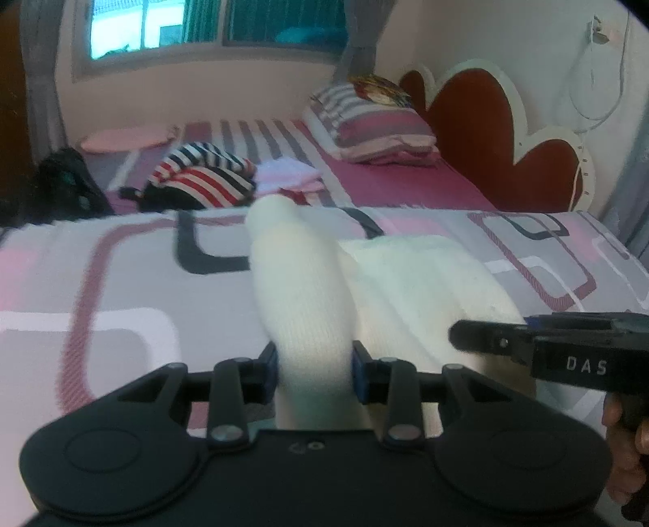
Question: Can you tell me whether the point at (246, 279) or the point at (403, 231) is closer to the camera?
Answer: Between the point at (246, 279) and the point at (403, 231), the lens is nearest to the point at (246, 279).

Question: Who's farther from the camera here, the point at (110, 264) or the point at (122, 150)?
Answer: Between the point at (110, 264) and the point at (122, 150), the more distant from the lens is the point at (122, 150).

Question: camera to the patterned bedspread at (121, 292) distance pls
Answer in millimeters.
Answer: Seen from the camera, the patterned bedspread at (121, 292) lies at a depth of 243 mm.

